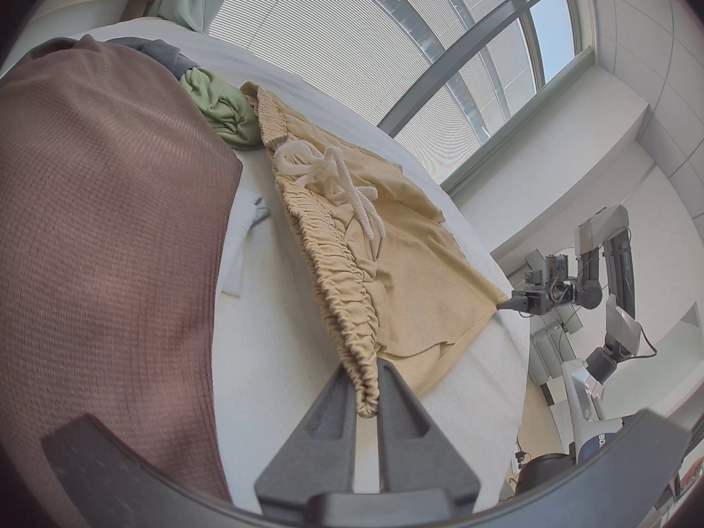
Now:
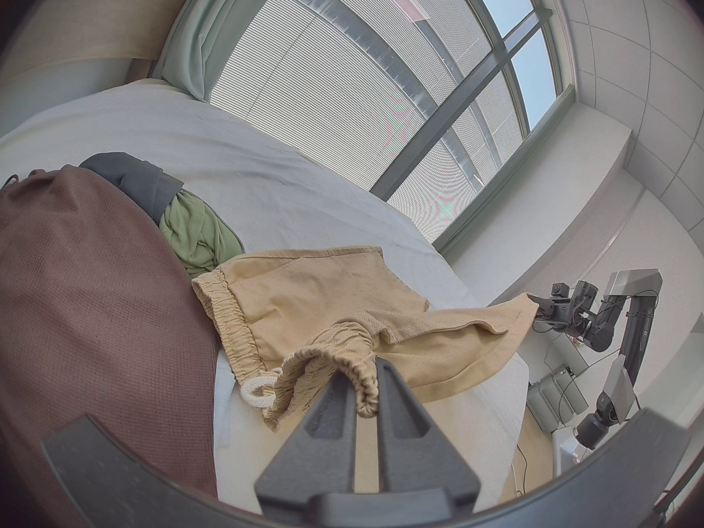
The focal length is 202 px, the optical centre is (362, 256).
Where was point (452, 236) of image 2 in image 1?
[456, 183]
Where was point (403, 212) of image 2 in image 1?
[409, 150]
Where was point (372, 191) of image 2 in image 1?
[377, 126]
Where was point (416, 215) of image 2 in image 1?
[422, 155]
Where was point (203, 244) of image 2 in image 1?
[224, 101]
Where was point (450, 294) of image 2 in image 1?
[460, 225]
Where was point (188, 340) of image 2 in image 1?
[205, 161]
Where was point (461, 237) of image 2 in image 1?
[467, 183]
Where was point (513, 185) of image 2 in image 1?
[524, 135]
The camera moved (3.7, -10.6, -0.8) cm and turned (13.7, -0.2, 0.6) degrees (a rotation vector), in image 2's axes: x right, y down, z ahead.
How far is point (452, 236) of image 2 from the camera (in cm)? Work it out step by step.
Match in image 1: (456, 183)
Lens distortion: too large to triangulate
Depth ≈ 204.2 cm
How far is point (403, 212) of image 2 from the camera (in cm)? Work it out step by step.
Match in image 1: (409, 150)
Lens distortion: too large to triangulate
Depth ≈ 172.5 cm
